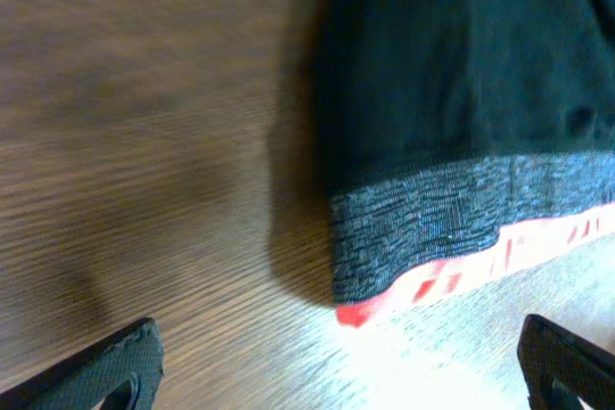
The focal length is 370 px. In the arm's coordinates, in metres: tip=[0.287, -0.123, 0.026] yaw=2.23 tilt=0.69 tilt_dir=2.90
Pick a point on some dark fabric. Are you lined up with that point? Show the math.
Dark fabric: pixel (464, 81)
Going straight down, the gripper lands at: (274, 294)
Offset right in the image ≈ 0.072 m
Offset up in the image ≈ 0.081 m
Image right, in the arm's axes = (cos(yaw), sin(yaw)) = (cos(2.23), sin(2.23)) = (-0.612, 0.790)
Image up, in the arm's axes = (-sin(yaw), cos(yaw)) = (-0.790, -0.612)
Move = offset right × image right + offset up × image up = 0.072 × (-0.612, 0.790) + 0.081 × (-0.790, -0.612) = (-0.108, 0.007) m
Goal = tip + move = (0.287, -0.123) + (-0.108, 0.007) = (0.179, -0.116) m
Distance to move = √((-0.108)² + 0.007²) = 0.108 m
Lined up (within 0.02 m)? 0.108 ≥ 0.02, so no
